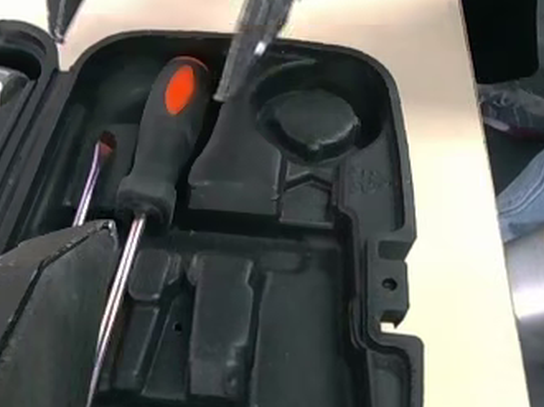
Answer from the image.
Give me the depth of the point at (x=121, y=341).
205mm
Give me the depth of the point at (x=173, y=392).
201mm
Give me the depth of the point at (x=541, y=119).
1202mm
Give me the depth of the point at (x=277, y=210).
242mm
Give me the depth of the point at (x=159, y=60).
293mm
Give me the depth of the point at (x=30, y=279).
76mm
